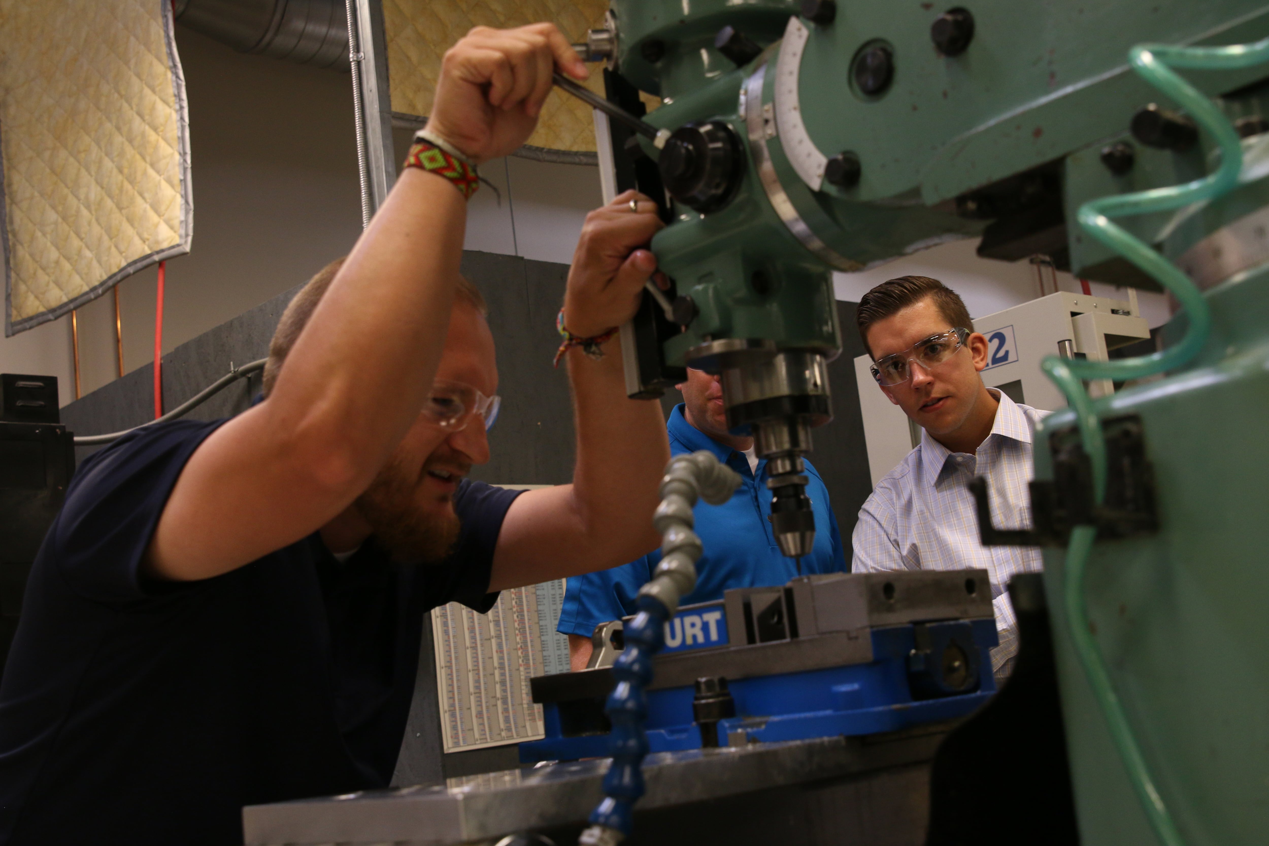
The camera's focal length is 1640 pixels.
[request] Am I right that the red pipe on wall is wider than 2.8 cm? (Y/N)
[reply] N.
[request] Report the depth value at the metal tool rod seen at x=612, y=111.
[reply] 141 cm.
